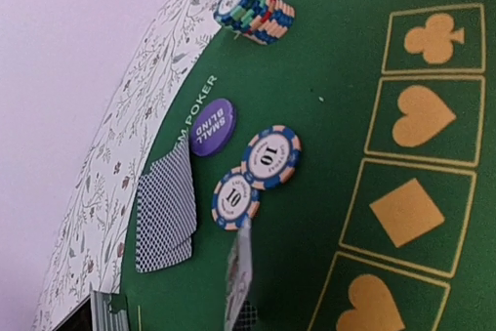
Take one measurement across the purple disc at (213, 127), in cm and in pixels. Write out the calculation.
Real span ≈ 4.5 cm
Edge pixels: (198, 155), (228, 102)
Span in pixels = sqrt((228 - 198)^2 + (155 - 102)^2) = 61 px
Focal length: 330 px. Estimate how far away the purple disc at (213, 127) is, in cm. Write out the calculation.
Depth = focal length * real span / span in pixels = 330 * 4.5 / 61 = 24.3 cm
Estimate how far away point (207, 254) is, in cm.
20.8
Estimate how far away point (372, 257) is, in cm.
13.1
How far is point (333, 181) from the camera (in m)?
0.158
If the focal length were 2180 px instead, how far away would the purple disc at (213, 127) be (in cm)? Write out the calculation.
Depth = focal length * real span / span in pixels = 2180 * 4.5 / 61 = 160.8 cm
